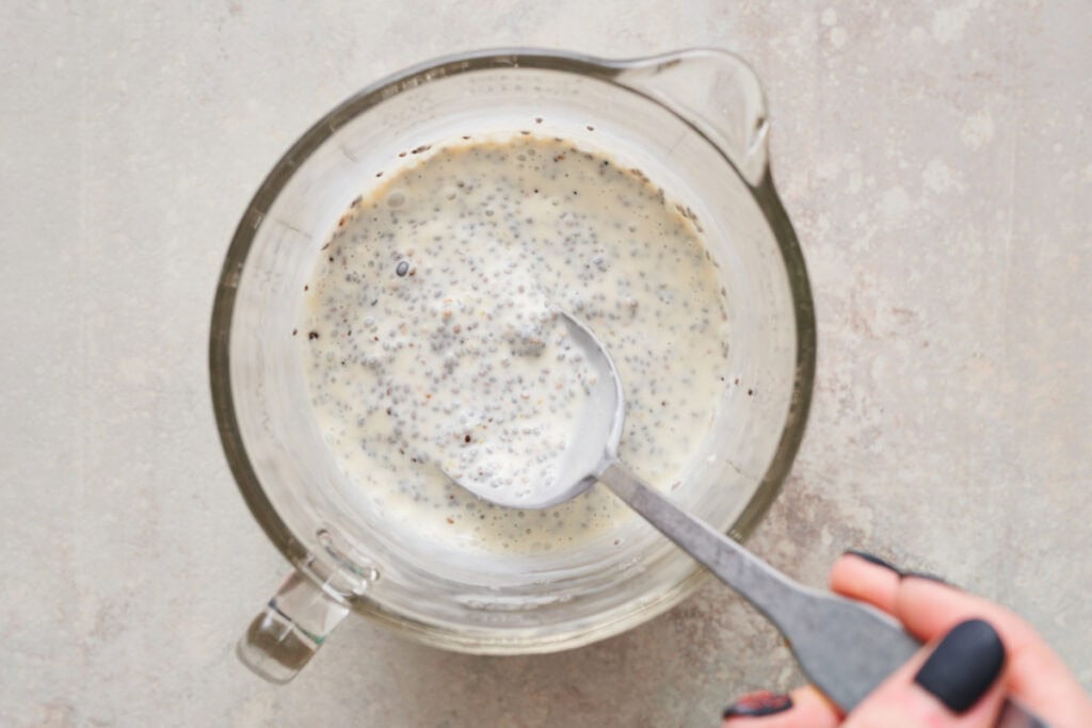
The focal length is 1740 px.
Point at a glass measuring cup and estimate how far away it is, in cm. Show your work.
Location: (306, 479)
Endpoints: (249, 662), (747, 67)
Size in pixels = √((747 − 249)² + (662 − 67)²) = 776 px
True size ≈ 20.4 cm
Distance = focal length × true size / size in pixels = 1740 × 20.4 / 776 = 45.7 cm
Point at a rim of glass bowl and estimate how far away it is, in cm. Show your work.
Location: (278, 183)
Endpoints: (218, 292), (807, 398)
Size in pixels = √((807 − 218)² + (398 − 292)²) = 598 px
True size ≈ 15.3 cm
Distance = focal length × true size / size in pixels = 1740 × 15.3 / 598 = 44.5 cm
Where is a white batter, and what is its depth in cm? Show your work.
Location: (500, 342)
Endpoints: (320, 420), (703, 246)
Size in pixels = √((703 − 320)² + (420 − 246)²) = 421 px
True size ≈ 11.5 cm
Distance = focal length × true size / size in pixels = 1740 × 11.5 / 421 = 47.5 cm
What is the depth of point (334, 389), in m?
0.476
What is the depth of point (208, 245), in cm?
51.3
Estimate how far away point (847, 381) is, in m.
0.514
